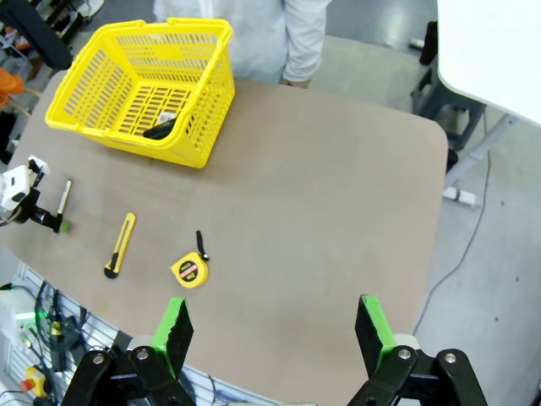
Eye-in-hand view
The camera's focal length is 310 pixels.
Depth of the spot at pixel <336, 35> minus depth of the spot at pixel <112, 32>? -> about 123.7 cm
Please tell me the depth of the spot at pixel <410, 264> as seen from the camera. -> about 49.8 cm
Work out how far the spot at pixel <196, 362> is from the camera's viewpoint. -> about 51.2 cm
Let me know the depth of the spot at pixel <135, 156>. -> about 63.9 cm
In the actual world, the spot at pixel <410, 264> is how far from the spot at pixel <112, 32>? -> about 76.3 cm
Work out how far the spot at pixel <179, 150> is from the camera's viewpoint. -> about 47.7 cm
Give me the depth of the spot at pixel <302, 392>. -> about 47.2 cm
